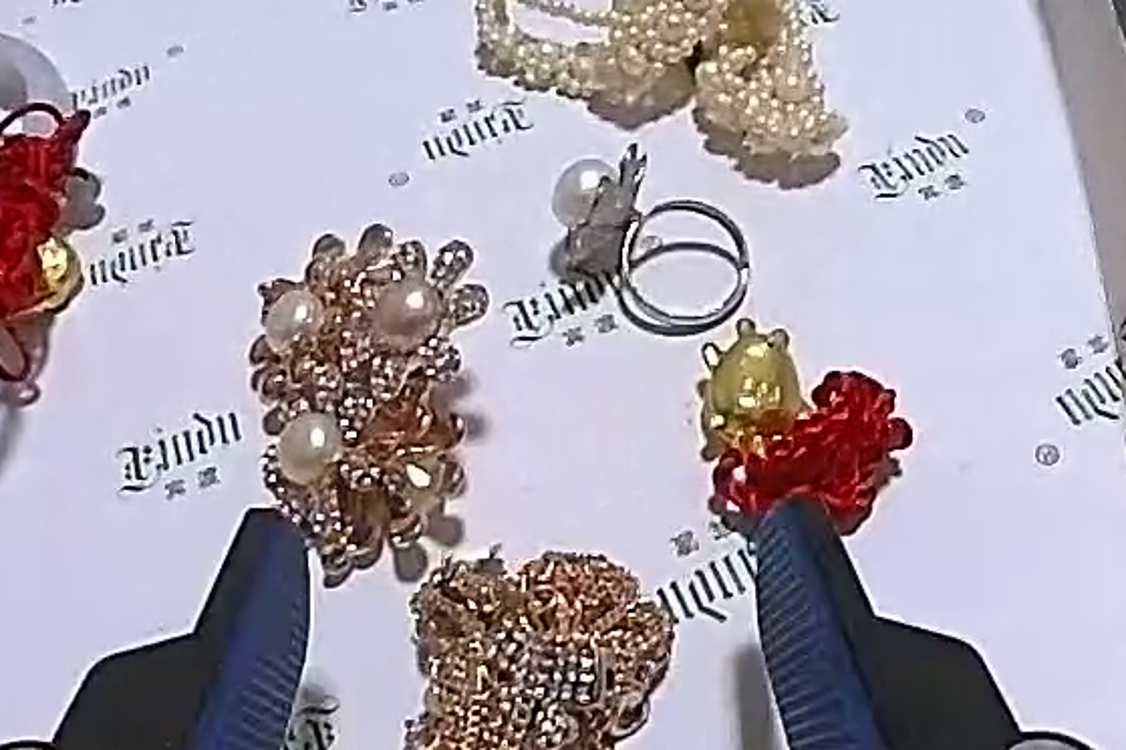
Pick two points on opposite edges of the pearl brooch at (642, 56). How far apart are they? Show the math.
True size ≈ 4.6 cm
Endpoints: (546, 89), (797, 4)
Size in the image = √((797 - 546)² + (89 - 4)²) = 265 px
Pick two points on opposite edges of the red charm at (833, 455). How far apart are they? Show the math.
True size ≈ 2.1 cm
Endpoints: (754, 517), (895, 408)
Size in the image = √((895 - 754)² + (517 - 408)²) = 178 px
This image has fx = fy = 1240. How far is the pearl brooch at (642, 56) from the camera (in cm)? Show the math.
Distance from the camera = focal length × true size / size in the image = 1240 × 4.6 / 265 = 21.5 cm
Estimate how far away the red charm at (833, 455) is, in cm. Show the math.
Distance from the camera = focal length × true size / size in the image = 1240 × 2.1 / 178 = 14.6 cm
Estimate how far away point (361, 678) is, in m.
0.141
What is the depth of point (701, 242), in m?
0.183
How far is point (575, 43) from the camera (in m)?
0.219
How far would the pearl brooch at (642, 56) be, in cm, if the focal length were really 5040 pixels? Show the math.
Distance from the camera = focal length × true size / size in the image = 5040 × 4.6 / 265 = 87.5 cm
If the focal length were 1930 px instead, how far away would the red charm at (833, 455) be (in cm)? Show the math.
Distance from the camera = focal length × true size / size in the image = 1930 × 2.1 / 178 = 22.8 cm
